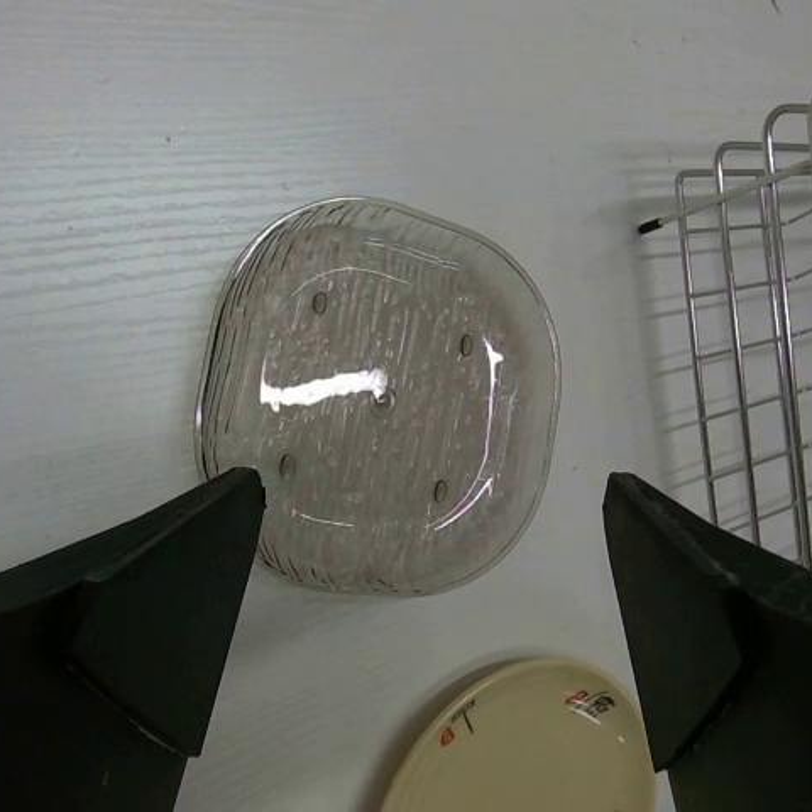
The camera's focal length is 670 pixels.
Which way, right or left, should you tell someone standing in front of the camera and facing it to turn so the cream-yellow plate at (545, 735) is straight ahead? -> Left.
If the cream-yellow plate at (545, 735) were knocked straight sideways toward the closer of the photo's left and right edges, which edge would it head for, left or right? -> Right.
